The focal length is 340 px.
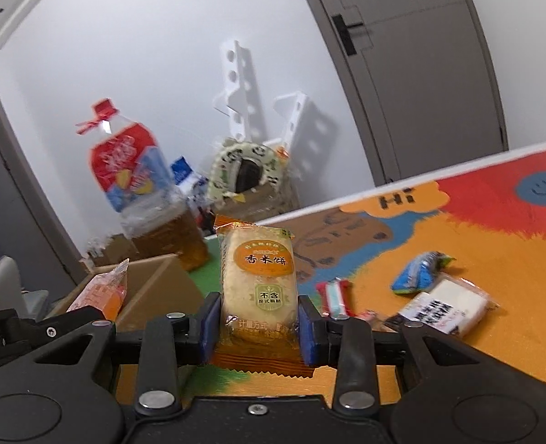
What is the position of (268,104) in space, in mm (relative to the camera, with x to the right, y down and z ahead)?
(-20, -646, 1812)

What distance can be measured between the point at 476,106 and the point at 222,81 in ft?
4.675

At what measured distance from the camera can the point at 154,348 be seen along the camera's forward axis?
75 millimetres

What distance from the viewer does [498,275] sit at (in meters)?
0.260

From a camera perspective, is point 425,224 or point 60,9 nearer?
point 425,224

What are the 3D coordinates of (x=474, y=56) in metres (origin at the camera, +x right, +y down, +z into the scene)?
(1.077, -0.864, 1.424)

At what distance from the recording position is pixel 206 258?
20.83 inches

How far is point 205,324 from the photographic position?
4.08 inches

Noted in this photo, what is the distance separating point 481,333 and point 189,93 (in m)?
1.959

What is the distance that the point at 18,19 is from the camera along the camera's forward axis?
1.731 m

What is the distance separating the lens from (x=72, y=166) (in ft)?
7.566

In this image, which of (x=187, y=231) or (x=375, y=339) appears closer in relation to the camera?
(x=375, y=339)

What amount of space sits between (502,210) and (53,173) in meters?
2.930

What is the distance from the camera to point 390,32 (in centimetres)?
148.5

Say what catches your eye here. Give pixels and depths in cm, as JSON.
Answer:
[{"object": "tabletop", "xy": [522, 284], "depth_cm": 23.6}, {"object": "pale rice-cracker pack", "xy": [258, 279], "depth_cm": 13.6}]

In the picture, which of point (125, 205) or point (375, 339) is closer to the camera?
point (375, 339)

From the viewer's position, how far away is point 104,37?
1769 millimetres

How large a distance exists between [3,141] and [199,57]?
1806 mm
